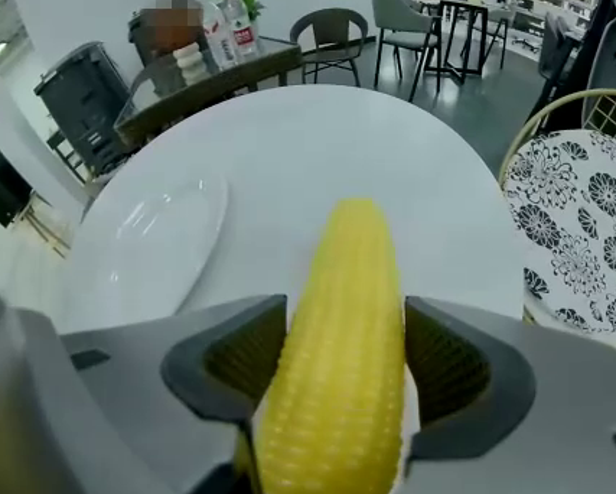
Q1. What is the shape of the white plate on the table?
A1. Oval

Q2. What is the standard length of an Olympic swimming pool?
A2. 50 metres

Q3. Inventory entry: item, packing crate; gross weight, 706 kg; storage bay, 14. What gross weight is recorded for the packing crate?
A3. 706 kg

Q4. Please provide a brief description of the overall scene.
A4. A gripper holds a yellow corn cob above a white table on which a white plate rests. Several chairs and other tables stand in the background, and bottles are visible on one of those tables.

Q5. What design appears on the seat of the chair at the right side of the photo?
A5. The seat bears a black floral pattern on a white background.

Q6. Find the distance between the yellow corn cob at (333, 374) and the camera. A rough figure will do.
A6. 90 mm.

